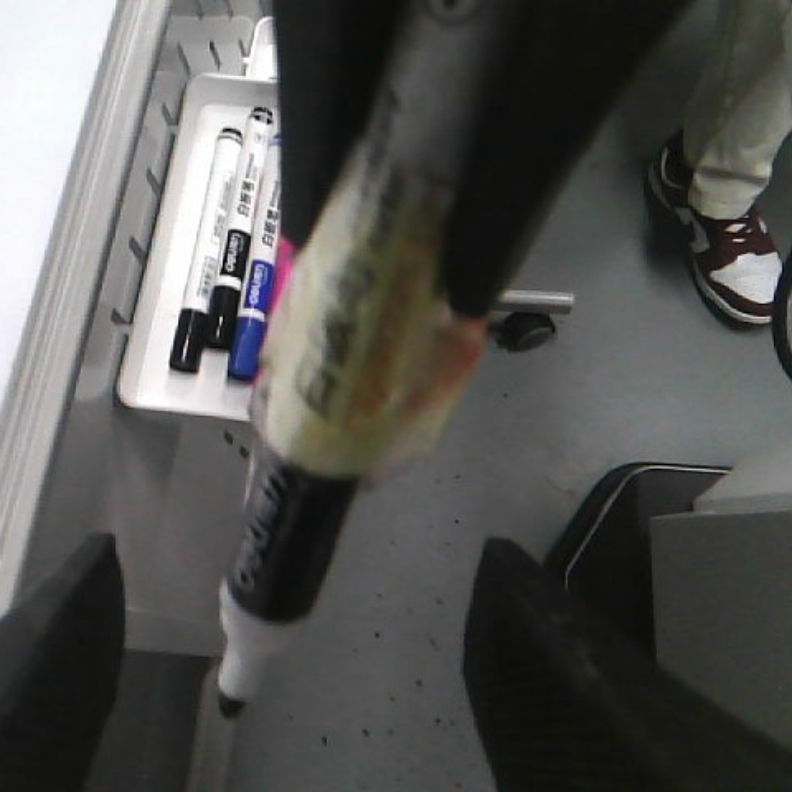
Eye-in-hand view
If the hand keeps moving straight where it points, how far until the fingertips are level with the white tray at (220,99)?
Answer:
Approx. 39.1 centimetres.
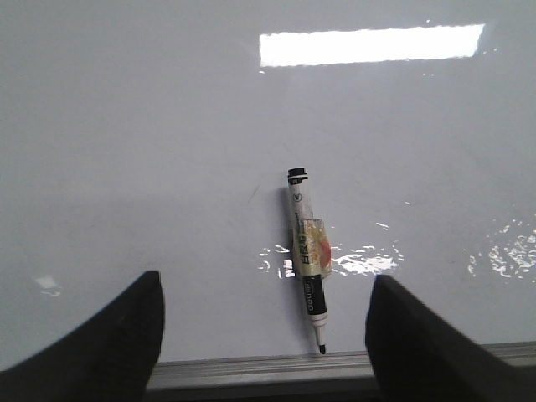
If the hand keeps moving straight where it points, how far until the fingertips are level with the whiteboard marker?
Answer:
Approx. 16.2 centimetres.
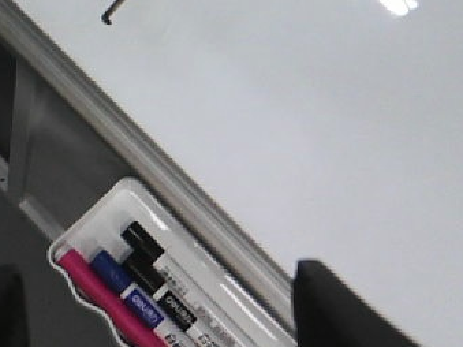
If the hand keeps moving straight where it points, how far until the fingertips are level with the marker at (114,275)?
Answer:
Approx. 29.4 centimetres.
